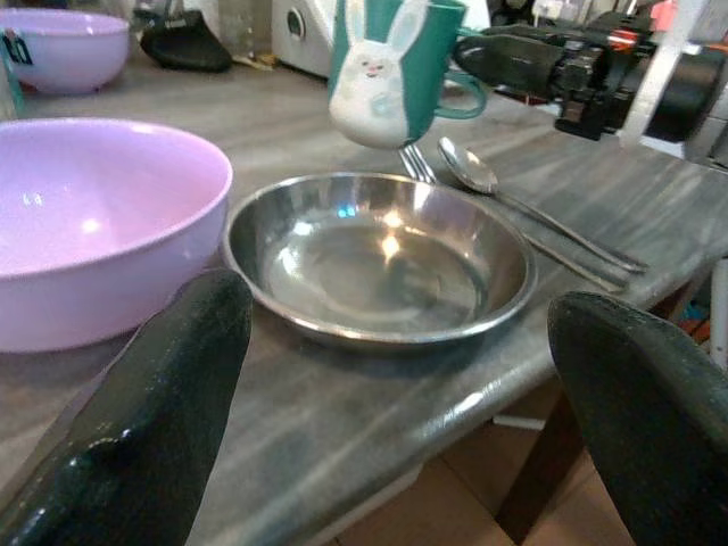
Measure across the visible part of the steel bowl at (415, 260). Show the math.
Physical size ≈ 15.1 cm
Opposite edges: (228, 260), (535, 260)
Size in the image = 535 − 228 = 307 px
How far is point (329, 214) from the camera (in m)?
0.28
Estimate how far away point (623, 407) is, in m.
0.07
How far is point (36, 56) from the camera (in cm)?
42.2
